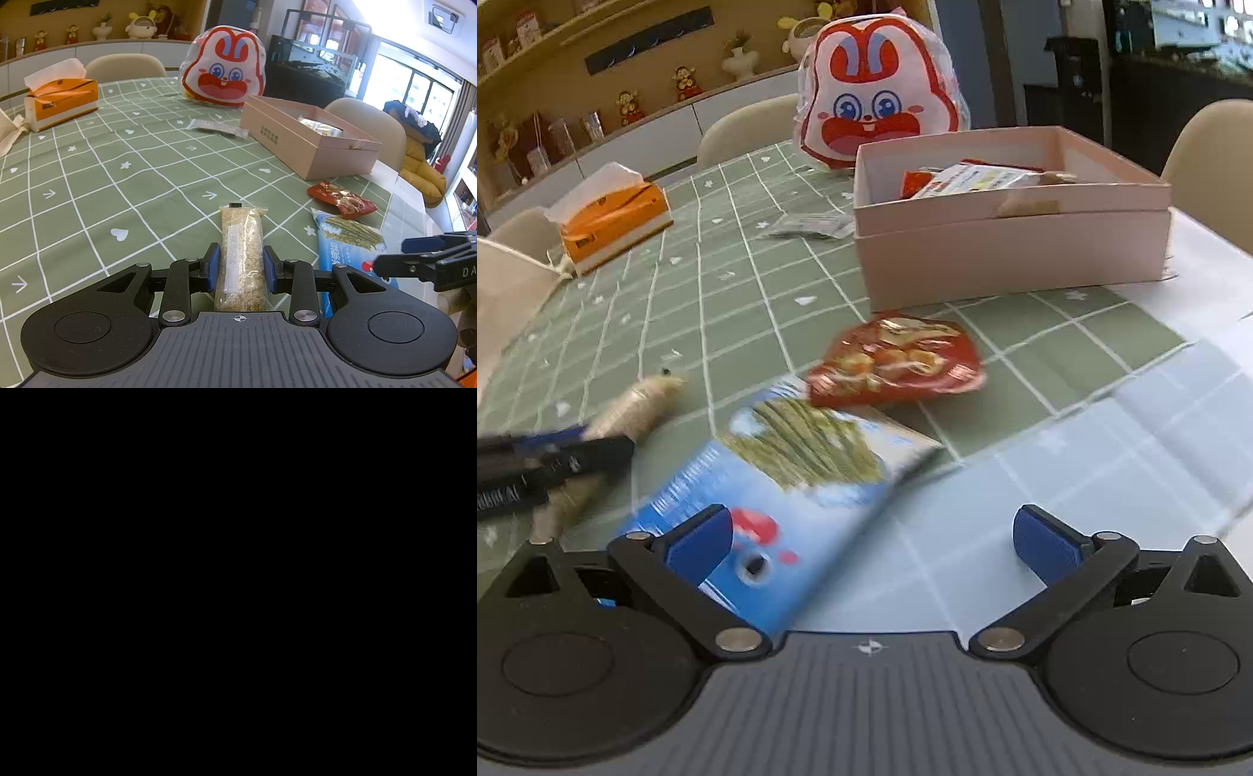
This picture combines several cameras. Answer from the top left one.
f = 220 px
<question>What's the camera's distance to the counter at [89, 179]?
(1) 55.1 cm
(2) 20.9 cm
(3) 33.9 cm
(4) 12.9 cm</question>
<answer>2</answer>
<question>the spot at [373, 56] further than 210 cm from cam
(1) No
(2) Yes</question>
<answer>2</answer>
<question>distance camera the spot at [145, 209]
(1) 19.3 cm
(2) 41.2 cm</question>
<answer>1</answer>
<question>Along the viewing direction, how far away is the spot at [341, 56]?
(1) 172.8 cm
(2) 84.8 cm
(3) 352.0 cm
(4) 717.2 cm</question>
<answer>1</answer>
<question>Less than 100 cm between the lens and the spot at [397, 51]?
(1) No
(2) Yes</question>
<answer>1</answer>
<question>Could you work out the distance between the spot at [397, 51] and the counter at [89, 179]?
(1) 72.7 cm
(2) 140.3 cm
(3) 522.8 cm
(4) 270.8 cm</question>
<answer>3</answer>
